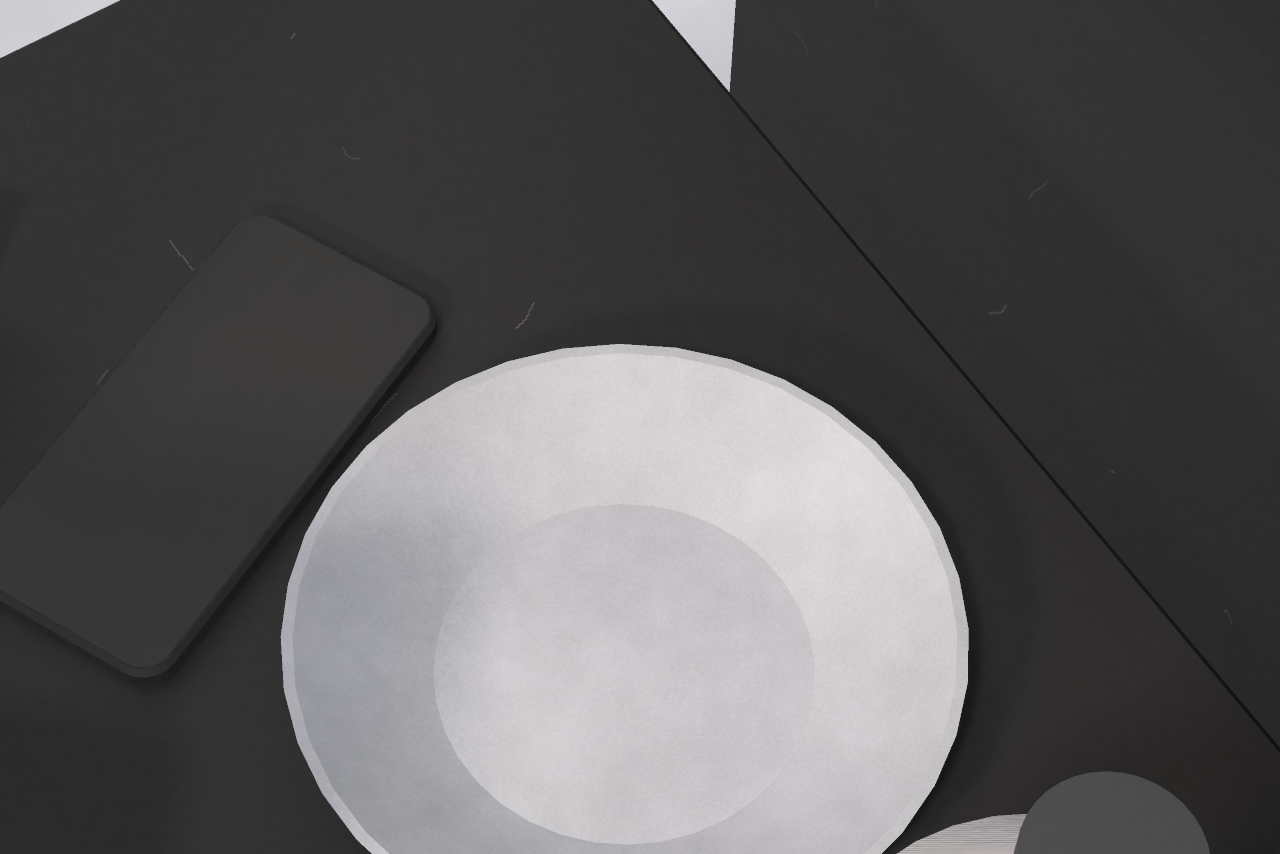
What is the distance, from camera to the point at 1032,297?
43.81 inches

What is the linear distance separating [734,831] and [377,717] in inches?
3.80

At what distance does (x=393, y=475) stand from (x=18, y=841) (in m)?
0.137

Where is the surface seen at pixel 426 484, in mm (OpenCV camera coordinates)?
(-57, 15, 878)

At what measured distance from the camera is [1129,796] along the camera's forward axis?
20.06 inches

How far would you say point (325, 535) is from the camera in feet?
2.825

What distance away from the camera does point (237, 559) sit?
87.4cm

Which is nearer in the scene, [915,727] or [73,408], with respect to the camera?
[915,727]

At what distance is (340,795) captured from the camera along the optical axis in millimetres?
821

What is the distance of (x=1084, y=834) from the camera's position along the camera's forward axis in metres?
0.506

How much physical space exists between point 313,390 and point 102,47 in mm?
143

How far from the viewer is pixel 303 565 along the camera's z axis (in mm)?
855

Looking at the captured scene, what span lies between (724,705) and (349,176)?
20.2 centimetres

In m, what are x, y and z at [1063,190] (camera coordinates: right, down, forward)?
(0.136, -0.076, 1.055)

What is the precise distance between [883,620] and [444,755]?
0.120 meters

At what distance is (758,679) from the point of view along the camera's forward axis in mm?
863

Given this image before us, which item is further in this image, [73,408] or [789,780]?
[73,408]

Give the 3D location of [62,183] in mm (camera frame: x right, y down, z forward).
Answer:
(-167, -70, 947)

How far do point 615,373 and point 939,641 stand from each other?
117mm

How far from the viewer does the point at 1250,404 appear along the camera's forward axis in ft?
3.331

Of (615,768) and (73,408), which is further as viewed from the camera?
(73,408)
